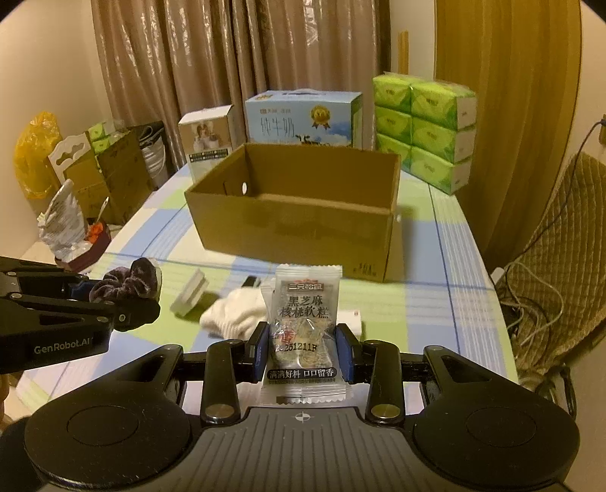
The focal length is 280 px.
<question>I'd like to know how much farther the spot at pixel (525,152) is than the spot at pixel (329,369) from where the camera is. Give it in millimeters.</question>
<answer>494</answer>
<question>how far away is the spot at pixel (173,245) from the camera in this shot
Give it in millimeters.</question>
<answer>545</answer>
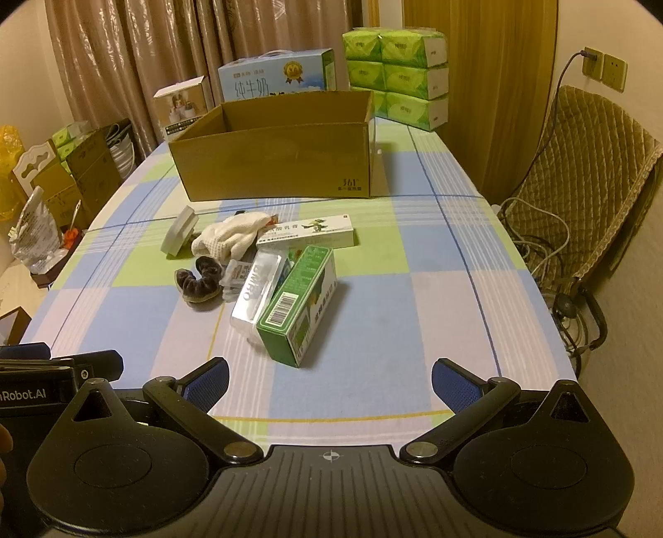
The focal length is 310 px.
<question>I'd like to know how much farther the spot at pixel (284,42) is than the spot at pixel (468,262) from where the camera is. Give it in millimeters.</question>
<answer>791</answer>
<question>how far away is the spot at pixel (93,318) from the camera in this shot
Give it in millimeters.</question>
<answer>358</answer>
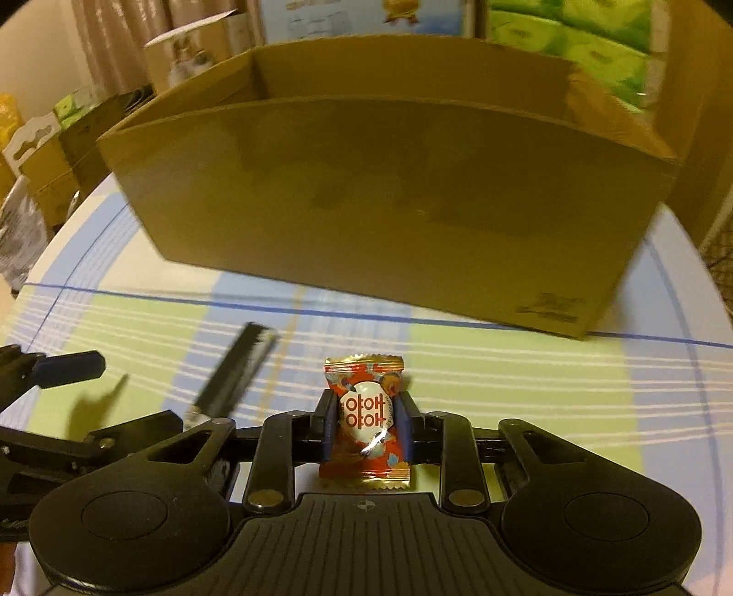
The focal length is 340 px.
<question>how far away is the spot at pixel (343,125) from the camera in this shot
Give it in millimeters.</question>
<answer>124</answer>
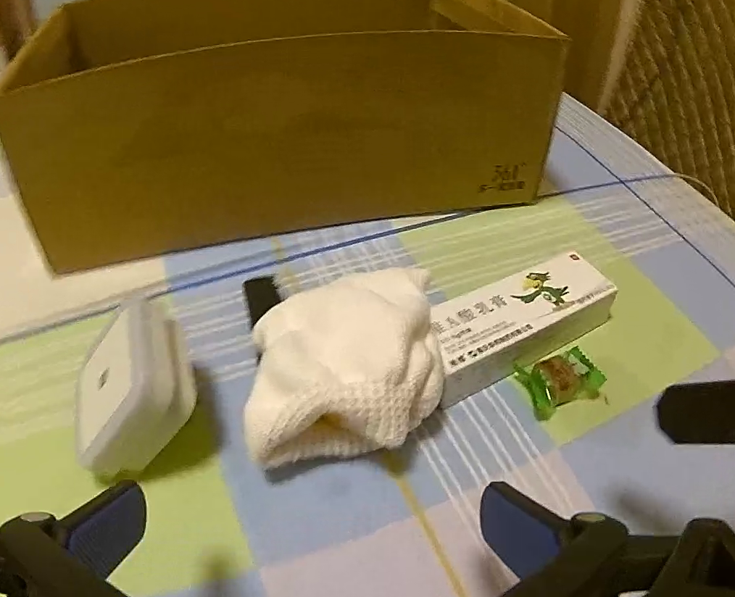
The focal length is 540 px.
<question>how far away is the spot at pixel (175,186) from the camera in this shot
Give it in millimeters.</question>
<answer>289</answer>
